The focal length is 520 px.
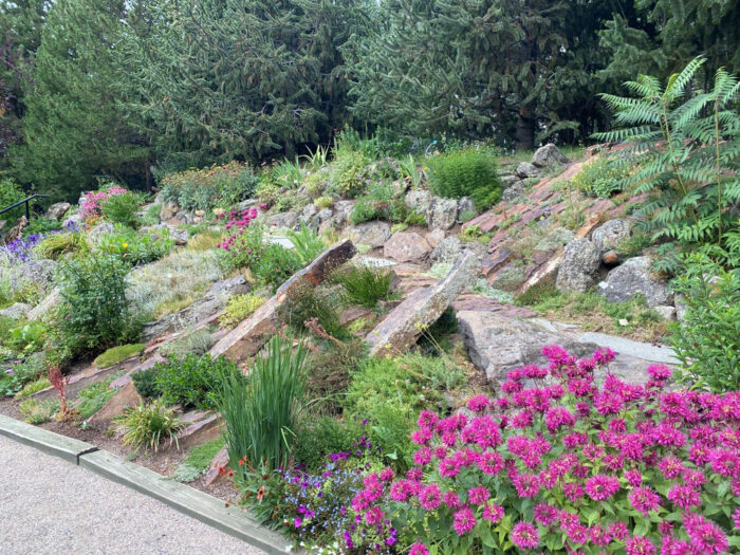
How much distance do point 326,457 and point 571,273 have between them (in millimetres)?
3506

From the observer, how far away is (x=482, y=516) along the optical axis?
2217 mm

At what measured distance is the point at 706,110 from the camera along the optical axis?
8016 mm

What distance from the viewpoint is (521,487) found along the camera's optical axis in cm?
207

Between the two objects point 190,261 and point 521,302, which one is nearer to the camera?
point 521,302

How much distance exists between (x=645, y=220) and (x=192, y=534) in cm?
530

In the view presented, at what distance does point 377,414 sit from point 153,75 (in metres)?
15.9

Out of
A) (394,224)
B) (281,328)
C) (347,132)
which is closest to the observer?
(281,328)

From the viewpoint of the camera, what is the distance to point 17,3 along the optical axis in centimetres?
2333

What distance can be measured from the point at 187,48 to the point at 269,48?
2830mm

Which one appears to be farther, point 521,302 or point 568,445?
point 521,302

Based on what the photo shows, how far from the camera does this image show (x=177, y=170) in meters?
18.3

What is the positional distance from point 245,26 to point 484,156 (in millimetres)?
9296

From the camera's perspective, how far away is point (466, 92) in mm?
10773

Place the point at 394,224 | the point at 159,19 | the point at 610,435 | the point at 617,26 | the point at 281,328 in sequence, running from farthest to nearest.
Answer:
the point at 159,19 → the point at 394,224 → the point at 617,26 → the point at 281,328 → the point at 610,435

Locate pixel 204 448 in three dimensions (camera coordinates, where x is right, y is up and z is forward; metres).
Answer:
(-1.29, -1.33, 4.07)

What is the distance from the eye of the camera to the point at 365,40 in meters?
13.8

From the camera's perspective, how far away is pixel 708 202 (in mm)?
5016

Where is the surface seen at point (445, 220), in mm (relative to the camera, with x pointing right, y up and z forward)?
(1258, 950, 8727)

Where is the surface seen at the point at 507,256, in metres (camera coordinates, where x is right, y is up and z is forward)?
(1.75, 0.27, 6.65)

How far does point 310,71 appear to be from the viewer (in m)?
15.2

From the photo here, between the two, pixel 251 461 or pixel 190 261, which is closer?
pixel 251 461

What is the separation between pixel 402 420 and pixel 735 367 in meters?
1.86
